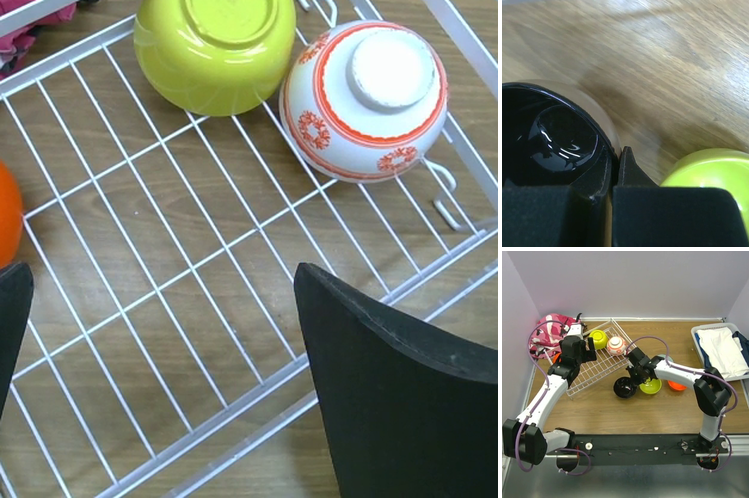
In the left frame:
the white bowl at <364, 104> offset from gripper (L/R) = right by 116 millimeters
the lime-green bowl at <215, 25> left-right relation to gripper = right
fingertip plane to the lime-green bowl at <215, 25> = 186 millimeters
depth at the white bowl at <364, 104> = 279 millimeters
